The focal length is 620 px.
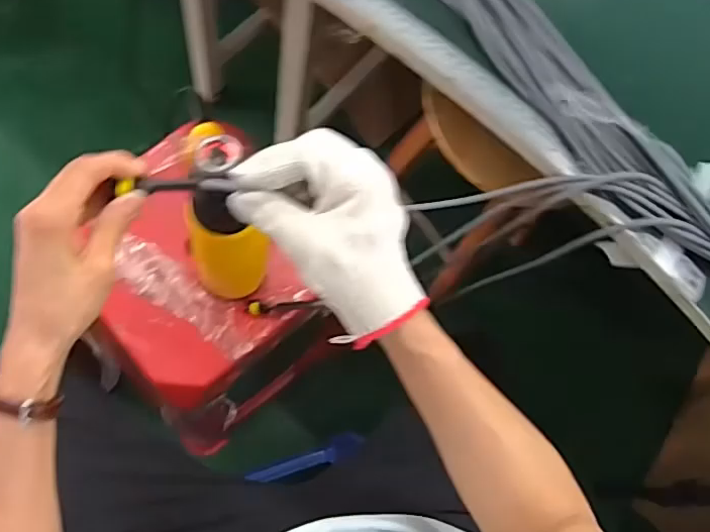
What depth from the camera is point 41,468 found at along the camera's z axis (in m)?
0.325

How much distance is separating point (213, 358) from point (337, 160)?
34.7cm

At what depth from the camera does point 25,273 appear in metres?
0.321

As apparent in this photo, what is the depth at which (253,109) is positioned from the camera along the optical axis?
1346 millimetres

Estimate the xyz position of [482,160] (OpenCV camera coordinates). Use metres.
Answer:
(0.164, -0.131, 0.770)

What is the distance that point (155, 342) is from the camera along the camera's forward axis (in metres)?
0.641

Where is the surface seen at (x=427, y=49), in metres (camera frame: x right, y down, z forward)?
(0.063, -0.171, 0.475)

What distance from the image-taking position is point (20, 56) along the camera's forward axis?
113.5cm

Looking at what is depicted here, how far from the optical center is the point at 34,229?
321 millimetres

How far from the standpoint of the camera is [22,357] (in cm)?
31.2

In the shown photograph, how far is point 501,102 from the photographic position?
0.470m

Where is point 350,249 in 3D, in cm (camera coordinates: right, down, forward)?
(-0.3, -0.9, 36.8)

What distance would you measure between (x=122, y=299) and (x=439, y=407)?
0.407 meters

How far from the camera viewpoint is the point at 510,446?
1.239ft

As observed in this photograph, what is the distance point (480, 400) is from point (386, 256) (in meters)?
0.110
